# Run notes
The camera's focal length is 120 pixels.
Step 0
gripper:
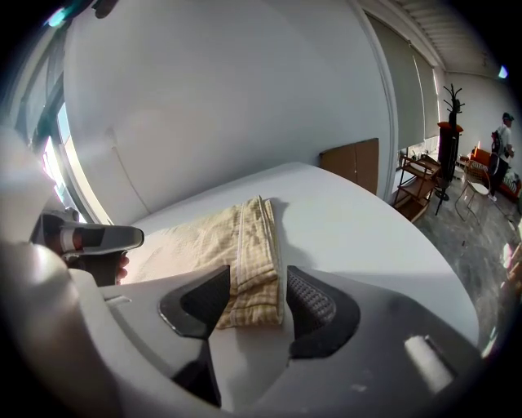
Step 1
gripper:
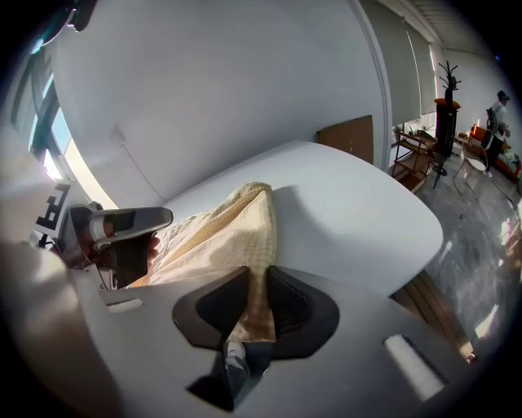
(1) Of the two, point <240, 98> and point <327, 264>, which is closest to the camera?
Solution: point <327, 264>
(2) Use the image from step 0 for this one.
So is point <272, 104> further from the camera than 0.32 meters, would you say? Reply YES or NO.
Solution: YES
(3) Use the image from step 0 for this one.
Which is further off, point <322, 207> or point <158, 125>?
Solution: point <158, 125>
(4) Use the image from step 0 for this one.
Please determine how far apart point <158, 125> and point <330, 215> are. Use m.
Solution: 0.773 meters
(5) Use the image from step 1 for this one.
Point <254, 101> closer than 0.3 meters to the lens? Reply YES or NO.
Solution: NO
